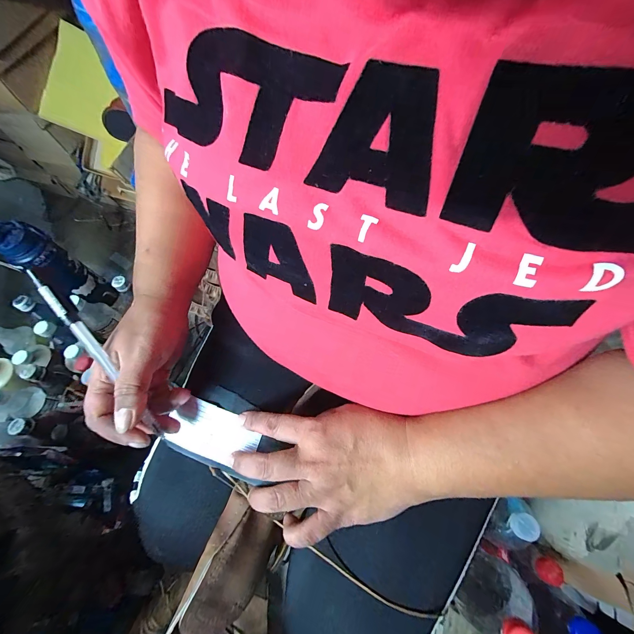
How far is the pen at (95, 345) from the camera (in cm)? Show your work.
Opposite edges: (26, 268), (159, 431)
Physical size across the view ~ 16.9 cm
Size in the image = sqrt((159 - 26)**2 + (431 - 268)**2) = 210 px
Focal length ~ 290 px
Distance from the camera = focal length * physical size / size in the image = 290 * 16.9 / 210 = 23.3 cm
